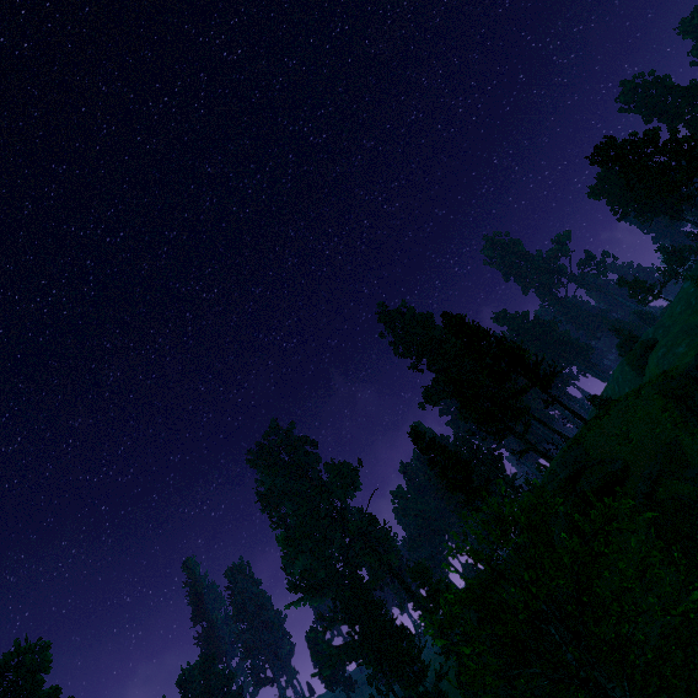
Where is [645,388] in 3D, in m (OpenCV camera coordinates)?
(20.16, 2.71, 27.11)

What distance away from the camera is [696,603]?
60.8ft

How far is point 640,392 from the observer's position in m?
27.1

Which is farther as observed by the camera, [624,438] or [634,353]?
[634,353]

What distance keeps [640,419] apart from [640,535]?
689 centimetres

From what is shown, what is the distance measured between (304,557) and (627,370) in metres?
69.9

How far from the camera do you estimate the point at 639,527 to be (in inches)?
910

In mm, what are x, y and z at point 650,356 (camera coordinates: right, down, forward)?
(48939, 1282, 64632)

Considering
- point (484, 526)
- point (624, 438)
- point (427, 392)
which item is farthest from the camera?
point (427, 392)

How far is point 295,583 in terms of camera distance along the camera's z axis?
257 feet

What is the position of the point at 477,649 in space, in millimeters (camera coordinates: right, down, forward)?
(3566, 8377, 11206)

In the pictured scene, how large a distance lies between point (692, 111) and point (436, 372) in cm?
6934

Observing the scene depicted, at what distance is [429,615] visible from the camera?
59.0 m

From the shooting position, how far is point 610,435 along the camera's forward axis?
26.9 m

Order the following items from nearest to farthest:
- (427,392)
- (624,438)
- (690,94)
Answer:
(624,438)
(427,392)
(690,94)

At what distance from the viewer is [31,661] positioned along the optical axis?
226ft

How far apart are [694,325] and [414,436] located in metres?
44.9

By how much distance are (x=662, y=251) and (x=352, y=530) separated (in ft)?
258

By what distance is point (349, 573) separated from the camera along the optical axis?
74067 millimetres

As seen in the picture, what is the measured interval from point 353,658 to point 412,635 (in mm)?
12071

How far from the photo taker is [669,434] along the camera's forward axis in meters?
23.4

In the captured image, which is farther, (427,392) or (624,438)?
(427,392)

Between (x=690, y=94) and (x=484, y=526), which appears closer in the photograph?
(x=484, y=526)
